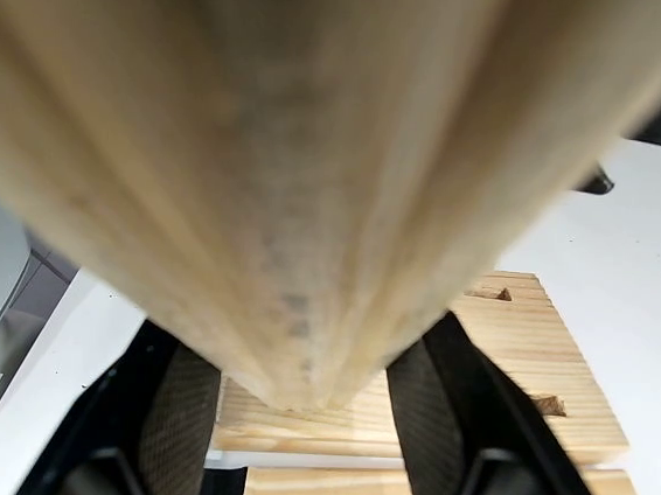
Say the depth of the held leg seen at (299, 147). Answer in a sentence. It's 45 mm away.
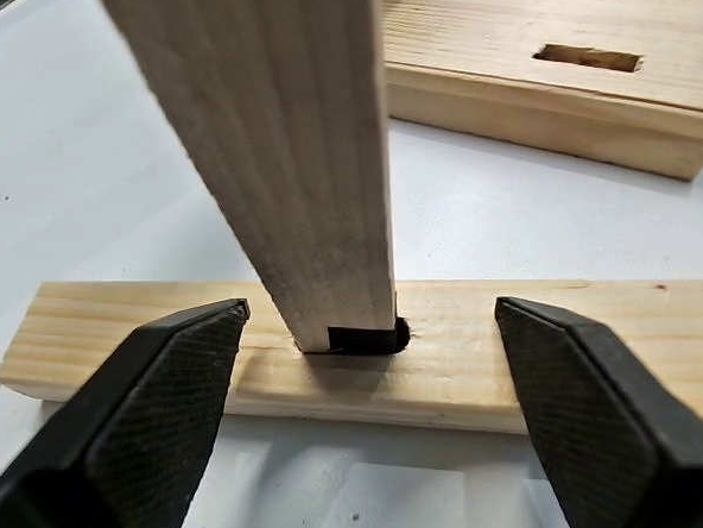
Say the depth of the crossbar seen at (278, 155). Answer in a sentence. It's 50 mm away.
